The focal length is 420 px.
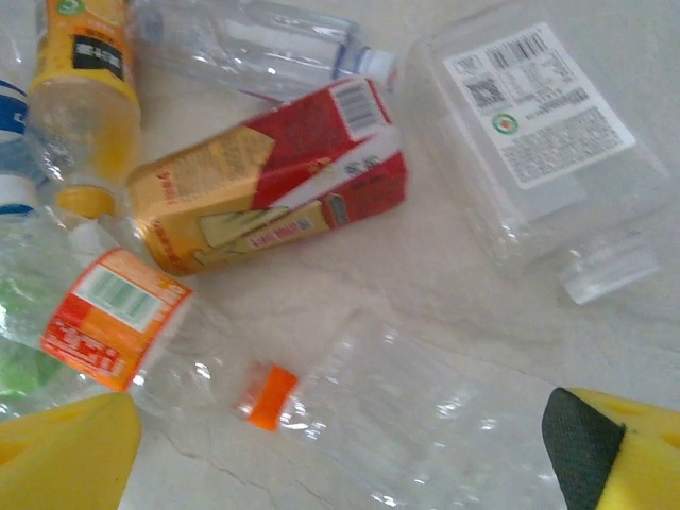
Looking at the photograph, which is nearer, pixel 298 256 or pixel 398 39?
pixel 298 256

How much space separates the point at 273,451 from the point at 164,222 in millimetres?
131

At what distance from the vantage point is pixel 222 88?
300 millimetres

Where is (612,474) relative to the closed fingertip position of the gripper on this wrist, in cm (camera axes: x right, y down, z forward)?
(4.6, 0.3, -2.1)

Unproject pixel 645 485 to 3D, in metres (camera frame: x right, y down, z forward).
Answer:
(0.048, 0.035, 0.064)

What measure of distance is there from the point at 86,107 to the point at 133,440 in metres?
0.226

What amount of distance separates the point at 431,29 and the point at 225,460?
308 mm

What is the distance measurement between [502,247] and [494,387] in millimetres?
73

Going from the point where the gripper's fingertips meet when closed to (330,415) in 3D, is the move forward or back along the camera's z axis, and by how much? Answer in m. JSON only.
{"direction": "forward", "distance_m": 0.074}

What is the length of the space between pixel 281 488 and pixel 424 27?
310 millimetres

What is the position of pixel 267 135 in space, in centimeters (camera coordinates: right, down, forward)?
(-3.4, -6.0, 20.7)

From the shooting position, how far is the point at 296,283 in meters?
0.248

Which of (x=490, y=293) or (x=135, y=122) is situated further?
(x=135, y=122)

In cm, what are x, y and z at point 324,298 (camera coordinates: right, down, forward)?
(-0.6, 2.4, 24.3)

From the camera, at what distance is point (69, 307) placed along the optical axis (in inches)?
6.86

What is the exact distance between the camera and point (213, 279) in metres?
0.256

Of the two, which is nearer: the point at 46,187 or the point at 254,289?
the point at 254,289

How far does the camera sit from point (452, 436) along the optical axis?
21.2 centimetres

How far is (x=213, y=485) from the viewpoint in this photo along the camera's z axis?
0.718 ft

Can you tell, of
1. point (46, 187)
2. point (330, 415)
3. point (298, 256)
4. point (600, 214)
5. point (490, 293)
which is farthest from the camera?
point (46, 187)

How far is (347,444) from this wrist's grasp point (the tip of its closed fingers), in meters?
0.098

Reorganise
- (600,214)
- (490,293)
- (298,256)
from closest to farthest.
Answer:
(600,214) → (490,293) → (298,256)

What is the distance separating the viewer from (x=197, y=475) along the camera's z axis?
22.1cm

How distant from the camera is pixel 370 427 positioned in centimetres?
19.9

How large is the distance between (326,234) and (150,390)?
12.7 cm

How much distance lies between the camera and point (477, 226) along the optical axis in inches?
9.53

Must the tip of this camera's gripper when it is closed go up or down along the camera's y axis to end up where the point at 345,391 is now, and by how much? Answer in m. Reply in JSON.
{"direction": "down", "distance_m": 0.021}
